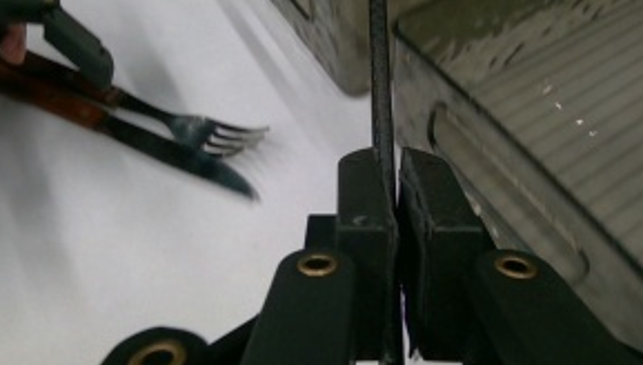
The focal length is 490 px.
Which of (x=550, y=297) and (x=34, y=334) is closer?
(x=550, y=297)

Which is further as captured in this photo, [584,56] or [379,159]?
[584,56]

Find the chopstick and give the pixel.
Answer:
(377, 41)

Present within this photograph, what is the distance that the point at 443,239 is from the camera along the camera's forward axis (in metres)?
0.072

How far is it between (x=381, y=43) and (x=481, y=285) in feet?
0.222

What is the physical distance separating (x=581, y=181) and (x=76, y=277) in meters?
0.250

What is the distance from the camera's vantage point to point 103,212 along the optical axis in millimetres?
255

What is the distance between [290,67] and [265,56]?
1.9cm

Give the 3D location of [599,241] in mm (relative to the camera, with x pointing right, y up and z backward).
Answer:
(84, -18, -144)

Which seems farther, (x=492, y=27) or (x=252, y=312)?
(x=492, y=27)

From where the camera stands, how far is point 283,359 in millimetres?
53

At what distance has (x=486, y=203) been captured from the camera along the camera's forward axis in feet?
0.667

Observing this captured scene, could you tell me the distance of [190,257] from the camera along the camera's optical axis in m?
0.237

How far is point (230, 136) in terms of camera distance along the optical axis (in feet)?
0.885

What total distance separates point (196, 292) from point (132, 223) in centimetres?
5.4

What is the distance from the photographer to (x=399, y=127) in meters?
0.243

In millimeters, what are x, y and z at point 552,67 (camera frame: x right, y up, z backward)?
(135, 67, -273)

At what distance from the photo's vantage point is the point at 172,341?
0.060 m
